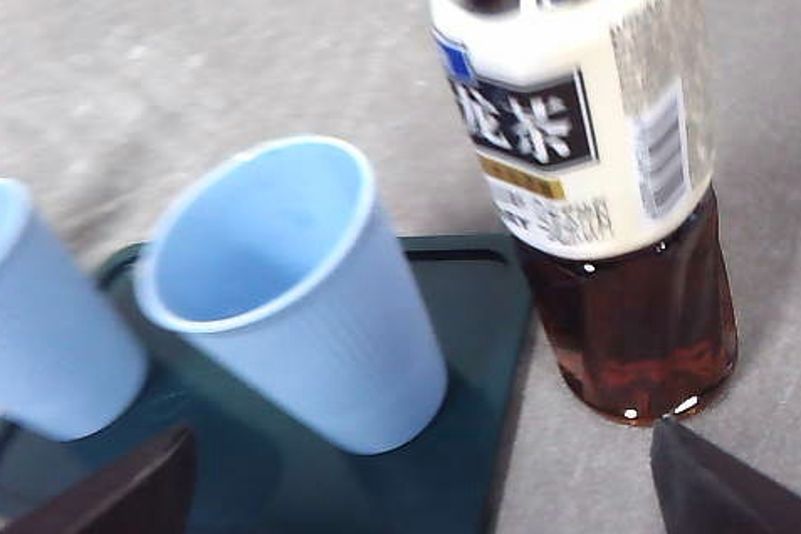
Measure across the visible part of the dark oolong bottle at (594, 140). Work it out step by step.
True span ≈ 5.2 cm
Edge pixels: (477, 153), (708, 128)
Span in pixels = √((708 − 477)² + (153 − 128)²) = 232 px
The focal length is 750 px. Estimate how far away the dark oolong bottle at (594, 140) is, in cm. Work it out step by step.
Distance from the camera = focal length × true span / span in pixels = 750 × 5.2 / 232 = 16.8 cm
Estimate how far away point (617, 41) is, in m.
0.144
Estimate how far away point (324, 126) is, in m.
0.457
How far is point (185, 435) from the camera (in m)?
0.119
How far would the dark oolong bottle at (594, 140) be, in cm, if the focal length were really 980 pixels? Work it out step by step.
Distance from the camera = focal length × true span / span in pixels = 980 × 5.2 / 232 = 22.0 cm
